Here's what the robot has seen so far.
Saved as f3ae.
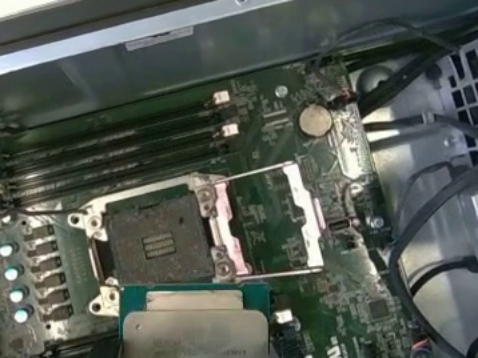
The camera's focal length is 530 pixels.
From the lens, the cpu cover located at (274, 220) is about 337 mm away.
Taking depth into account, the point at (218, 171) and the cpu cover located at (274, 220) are 46 mm apart.
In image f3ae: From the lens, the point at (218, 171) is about 334 mm away.
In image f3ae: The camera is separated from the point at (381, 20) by 302 mm.
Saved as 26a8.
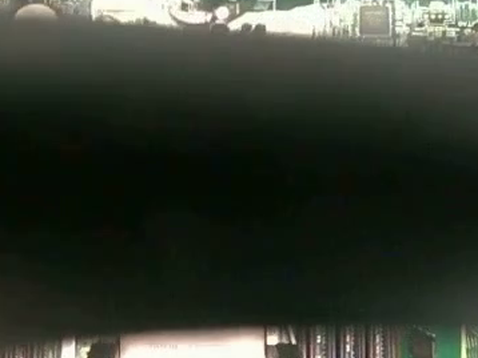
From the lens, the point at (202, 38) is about 192 mm away.
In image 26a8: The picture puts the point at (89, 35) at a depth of 186 mm.
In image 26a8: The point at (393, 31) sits 200 mm from the camera.
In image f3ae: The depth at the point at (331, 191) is 342 mm.
